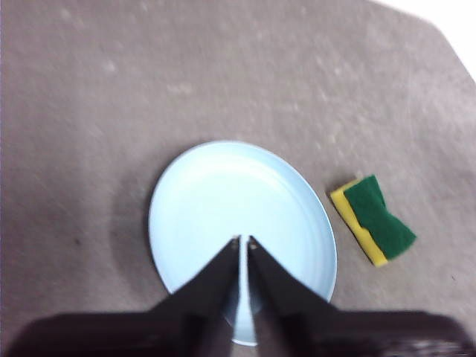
Panning which way, left or right, would bring the sponge through the centre of the view before it exits?

Right

Would at least one of these be false in the camera view: 'the sponge is left of the gripper', 'the gripper is right of the sponge'?

Yes

